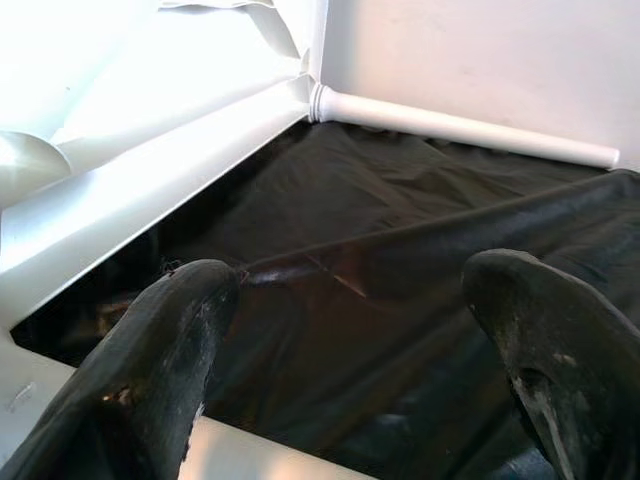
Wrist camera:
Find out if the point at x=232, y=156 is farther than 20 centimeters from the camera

yes

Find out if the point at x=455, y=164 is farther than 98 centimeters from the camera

no

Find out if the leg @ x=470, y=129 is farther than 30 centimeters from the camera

yes

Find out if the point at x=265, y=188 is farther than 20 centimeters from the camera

yes

